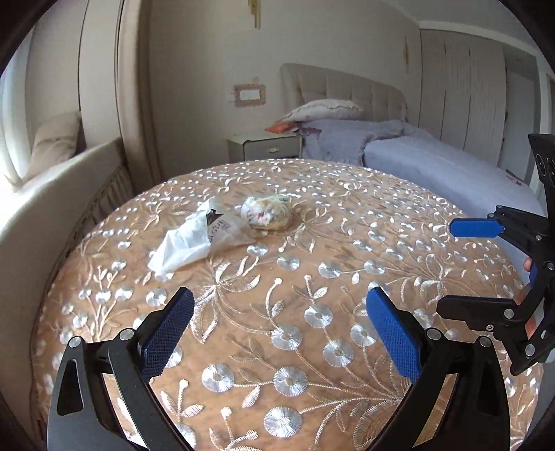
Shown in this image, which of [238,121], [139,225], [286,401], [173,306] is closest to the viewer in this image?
[173,306]

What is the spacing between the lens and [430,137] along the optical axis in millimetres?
1798

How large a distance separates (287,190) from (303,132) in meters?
1.29

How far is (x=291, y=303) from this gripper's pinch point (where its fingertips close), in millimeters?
64

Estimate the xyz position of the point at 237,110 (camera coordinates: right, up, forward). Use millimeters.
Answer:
(-321, 967, 1472)

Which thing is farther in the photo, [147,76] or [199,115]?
[199,115]

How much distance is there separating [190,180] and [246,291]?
13.36 inches

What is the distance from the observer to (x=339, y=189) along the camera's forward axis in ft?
1.30

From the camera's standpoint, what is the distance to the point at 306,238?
26.5 cm

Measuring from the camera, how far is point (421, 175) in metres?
0.80

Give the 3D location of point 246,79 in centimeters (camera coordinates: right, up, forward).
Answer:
(-25.1, 120.8, 135.8)

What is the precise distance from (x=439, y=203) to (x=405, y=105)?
277.3cm

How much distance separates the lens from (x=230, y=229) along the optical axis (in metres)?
0.22

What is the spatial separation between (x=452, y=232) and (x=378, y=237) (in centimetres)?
11.5

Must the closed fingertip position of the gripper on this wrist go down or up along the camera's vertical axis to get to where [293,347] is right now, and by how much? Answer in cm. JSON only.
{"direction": "down", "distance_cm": 5.5}

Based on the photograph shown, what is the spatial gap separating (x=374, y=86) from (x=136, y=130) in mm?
2372

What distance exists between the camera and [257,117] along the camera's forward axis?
5.191 ft

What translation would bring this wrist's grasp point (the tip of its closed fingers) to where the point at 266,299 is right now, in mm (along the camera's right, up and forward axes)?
(-11, -26, 57)

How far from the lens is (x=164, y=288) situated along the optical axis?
7.66 inches

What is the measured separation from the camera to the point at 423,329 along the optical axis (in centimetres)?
6.6

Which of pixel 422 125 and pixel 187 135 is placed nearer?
pixel 187 135

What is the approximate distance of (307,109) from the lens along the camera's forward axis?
1.34 meters

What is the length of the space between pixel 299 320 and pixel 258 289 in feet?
0.17

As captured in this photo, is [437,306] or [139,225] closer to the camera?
[437,306]

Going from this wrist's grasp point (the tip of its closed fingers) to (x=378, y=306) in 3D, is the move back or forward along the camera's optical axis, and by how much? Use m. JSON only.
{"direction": "back", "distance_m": 0.037}

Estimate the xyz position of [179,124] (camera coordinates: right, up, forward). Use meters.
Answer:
(-0.731, 0.794, 1.309)

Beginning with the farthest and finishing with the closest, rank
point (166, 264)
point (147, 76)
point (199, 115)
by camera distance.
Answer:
point (199, 115)
point (147, 76)
point (166, 264)
